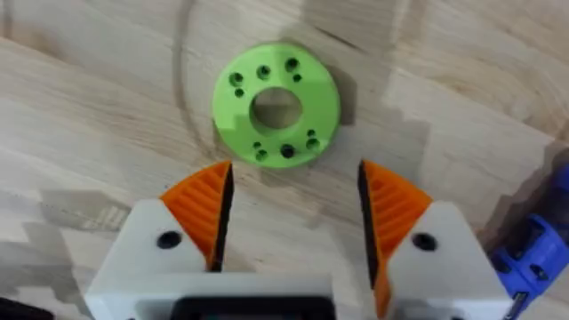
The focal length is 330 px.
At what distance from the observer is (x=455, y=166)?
26.0 cm

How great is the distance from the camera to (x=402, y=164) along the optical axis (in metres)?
0.261

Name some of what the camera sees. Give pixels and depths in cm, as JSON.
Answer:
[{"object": "disc", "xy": [276, 105], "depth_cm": 23.9}]

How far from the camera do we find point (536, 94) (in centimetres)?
23.2

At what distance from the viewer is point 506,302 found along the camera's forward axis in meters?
0.084

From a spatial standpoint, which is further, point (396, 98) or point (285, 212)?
point (285, 212)

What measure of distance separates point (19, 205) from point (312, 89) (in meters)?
0.284

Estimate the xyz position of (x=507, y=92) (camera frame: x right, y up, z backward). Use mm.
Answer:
(156, 45, -232)

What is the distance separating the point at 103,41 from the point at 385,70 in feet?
0.646

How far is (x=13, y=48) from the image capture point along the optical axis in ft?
0.752

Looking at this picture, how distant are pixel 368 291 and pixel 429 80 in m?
0.213

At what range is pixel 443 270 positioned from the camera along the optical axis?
94 millimetres

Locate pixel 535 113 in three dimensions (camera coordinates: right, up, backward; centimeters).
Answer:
(18.1, 3.1, -23.8)

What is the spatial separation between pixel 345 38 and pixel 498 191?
0.594 ft

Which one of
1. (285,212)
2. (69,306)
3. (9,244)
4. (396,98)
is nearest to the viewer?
(396,98)

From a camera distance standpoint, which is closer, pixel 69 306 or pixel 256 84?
pixel 256 84

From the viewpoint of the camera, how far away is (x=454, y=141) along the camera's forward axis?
0.823 feet

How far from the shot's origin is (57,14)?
0.218 m
